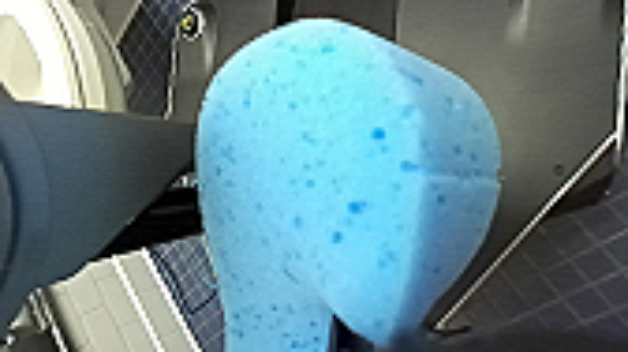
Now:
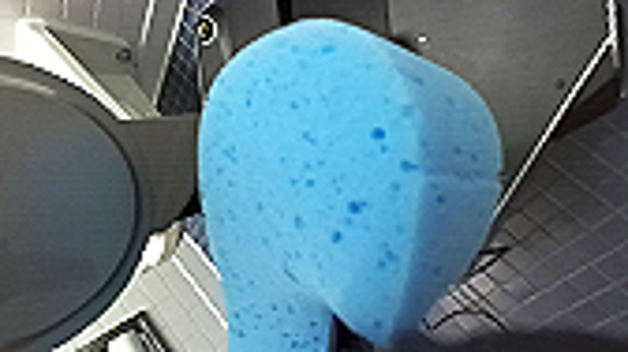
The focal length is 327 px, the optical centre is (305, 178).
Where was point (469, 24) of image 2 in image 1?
[476, 89]
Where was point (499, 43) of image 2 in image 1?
[503, 114]
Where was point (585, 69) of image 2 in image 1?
[584, 162]
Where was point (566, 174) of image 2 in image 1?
[534, 250]
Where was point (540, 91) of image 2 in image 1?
[538, 173]
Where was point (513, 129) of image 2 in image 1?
[505, 206]
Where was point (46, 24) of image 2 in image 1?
out of view
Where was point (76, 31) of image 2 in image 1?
out of view
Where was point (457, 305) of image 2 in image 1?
out of view
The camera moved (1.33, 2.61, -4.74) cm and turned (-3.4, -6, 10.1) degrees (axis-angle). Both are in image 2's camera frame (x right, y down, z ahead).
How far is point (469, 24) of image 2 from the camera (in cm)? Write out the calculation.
Same point in image 1: (476, 89)
Lens distortion: small
Corrected for the turn = (476, 89) rotated by (3.4, 6, -10.1) degrees = (504, 27)
Parallax in x = 504 - 469 = 35 px
Pixels from centre = 504 - 305 = 199 px
Depth = (focal length * move right - pixels from centre * move ahead) / parallax = (327 * 1.33 - 199 * (-4.74)) / 35 = (434.91 - (-943.26)) / 35 = 1378.17 / 35 = 39.4 cm
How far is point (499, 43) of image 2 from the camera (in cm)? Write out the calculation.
Same point in image 1: (503, 114)
Lens distortion: small
Corrected for the turn = (503, 114) rotated by (3.4, 6, -10.1) degrees = (539, 48)
Parallax in x = 539 - 499 = 40 px
Pixels from centre = 539 - 305 = 234 px
Depth = (focal length * move right - pixels from centre * move ahead) / parallax = (327 * 1.33 - 234 * (-4.74)) / 40 = (434.91 - (-1109.16)) / 40 = 1544.07 / 40 = 38.6 cm
